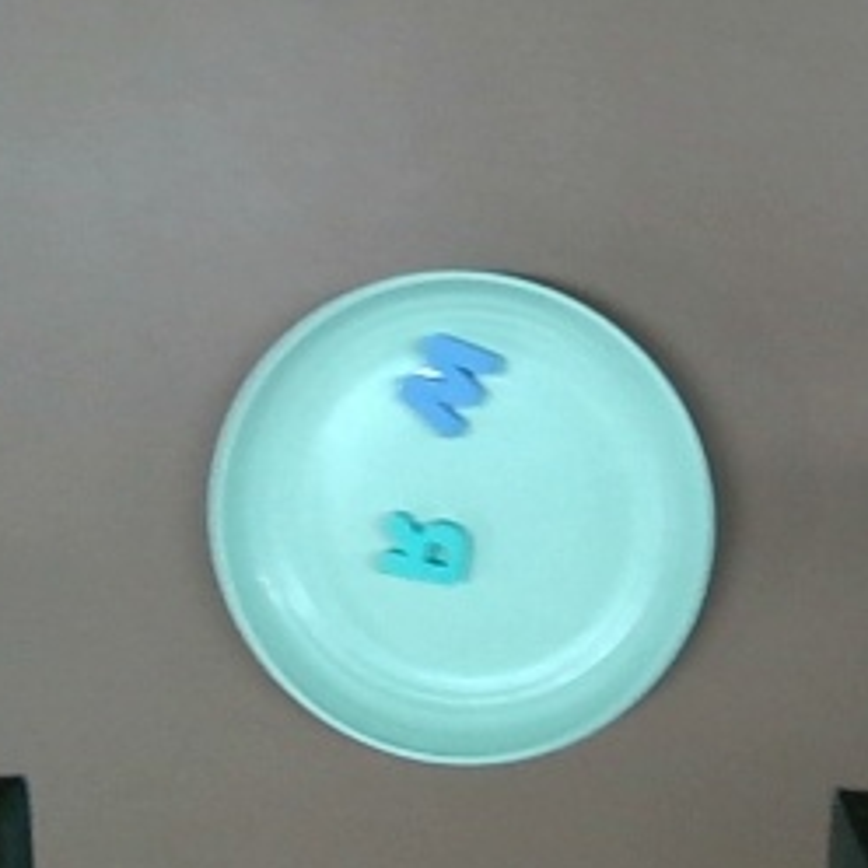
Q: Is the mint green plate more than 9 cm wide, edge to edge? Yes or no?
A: yes
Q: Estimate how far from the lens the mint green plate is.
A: 55.8 cm
